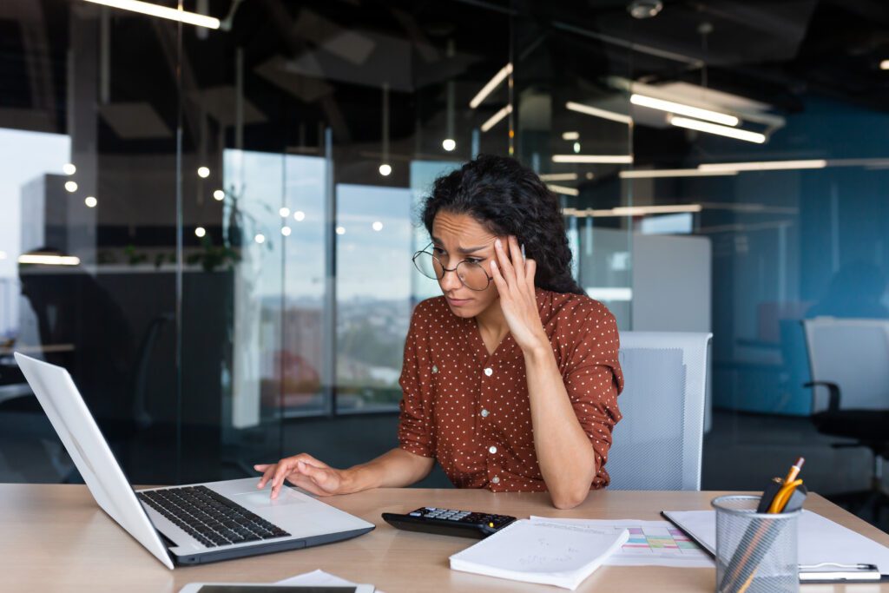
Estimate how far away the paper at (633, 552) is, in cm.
114.3
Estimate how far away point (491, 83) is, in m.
4.477
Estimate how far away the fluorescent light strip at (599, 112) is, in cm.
434.4
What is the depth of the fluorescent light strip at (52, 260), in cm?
371.1
